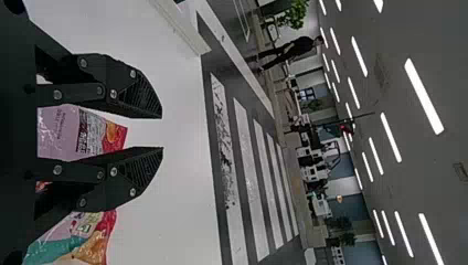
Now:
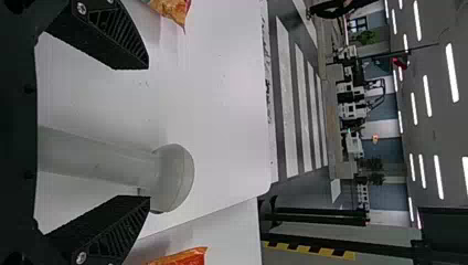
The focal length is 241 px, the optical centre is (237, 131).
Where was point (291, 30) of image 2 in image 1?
[249, 107]
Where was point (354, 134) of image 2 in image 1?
[320, 196]
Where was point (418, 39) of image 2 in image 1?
[358, 107]
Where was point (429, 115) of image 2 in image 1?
[381, 173]
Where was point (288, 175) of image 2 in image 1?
[259, 257]
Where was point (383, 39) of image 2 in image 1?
[330, 105]
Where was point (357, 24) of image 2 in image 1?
[306, 94]
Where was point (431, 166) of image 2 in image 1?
[394, 222]
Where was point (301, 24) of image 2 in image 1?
[257, 100]
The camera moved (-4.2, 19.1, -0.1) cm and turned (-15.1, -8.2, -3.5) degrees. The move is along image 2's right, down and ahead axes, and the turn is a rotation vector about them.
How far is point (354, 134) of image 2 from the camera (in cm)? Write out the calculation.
Match in image 1: (320, 196)
Lens distortion: small
Without the rotation = (320, 196) rotated by (15.1, 8.2, 3.5) degrees = (354, 139)
Parallax in y = 139 - 134 = 5 px, too small to triangulate
Depth by eye ≈ 874.8 cm
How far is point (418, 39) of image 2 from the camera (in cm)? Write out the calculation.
Match in image 1: (358, 107)
Lens distortion: small
Without the rotation = (358, 107) rotated by (15.1, 8.2, 3.5) degrees = (418, 44)
Parallax in y = 44 - 39 = 5 px, too small to triangulate
Depth by eye ≈ 722.3 cm
